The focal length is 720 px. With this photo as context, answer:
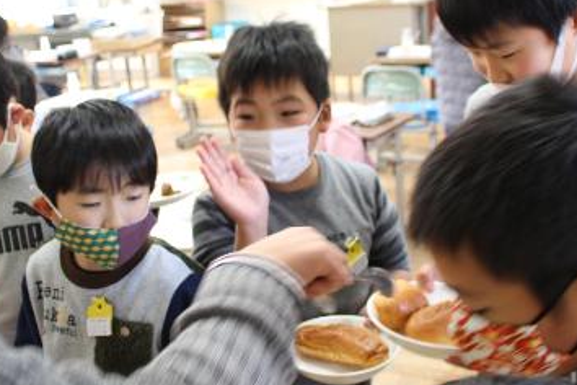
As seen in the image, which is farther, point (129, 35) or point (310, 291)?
point (129, 35)

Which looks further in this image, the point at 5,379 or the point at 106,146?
the point at 106,146

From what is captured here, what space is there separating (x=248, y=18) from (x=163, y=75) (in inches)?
63.5

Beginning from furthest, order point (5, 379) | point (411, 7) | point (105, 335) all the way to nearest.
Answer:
point (411, 7) > point (105, 335) > point (5, 379)

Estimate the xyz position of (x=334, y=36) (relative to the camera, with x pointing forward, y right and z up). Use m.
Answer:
(6.74, 0.43, 1.46)

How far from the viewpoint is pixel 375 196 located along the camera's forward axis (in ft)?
5.86

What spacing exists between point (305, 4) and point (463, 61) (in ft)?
17.2

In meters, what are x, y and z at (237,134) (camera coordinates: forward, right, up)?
(1.79, -0.13, 0.15)

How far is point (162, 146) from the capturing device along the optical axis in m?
6.88

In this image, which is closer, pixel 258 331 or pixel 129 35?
pixel 258 331

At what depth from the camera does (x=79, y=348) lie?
1.55 meters

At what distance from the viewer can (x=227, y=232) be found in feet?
5.48

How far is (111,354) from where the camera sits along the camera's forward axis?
4.97ft

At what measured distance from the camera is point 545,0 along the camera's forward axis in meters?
1.50

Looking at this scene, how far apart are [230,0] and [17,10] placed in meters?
2.74

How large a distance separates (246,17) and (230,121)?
23.9ft

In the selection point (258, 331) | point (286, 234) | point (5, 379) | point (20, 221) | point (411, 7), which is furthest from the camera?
point (411, 7)

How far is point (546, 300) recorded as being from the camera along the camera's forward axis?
37.8 inches

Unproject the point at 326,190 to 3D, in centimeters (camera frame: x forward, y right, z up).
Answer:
(174, 9, 1)

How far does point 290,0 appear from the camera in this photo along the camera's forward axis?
339 inches

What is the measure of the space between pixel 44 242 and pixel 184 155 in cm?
469

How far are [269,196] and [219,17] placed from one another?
7.45 meters

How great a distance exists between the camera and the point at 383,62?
18.9 ft
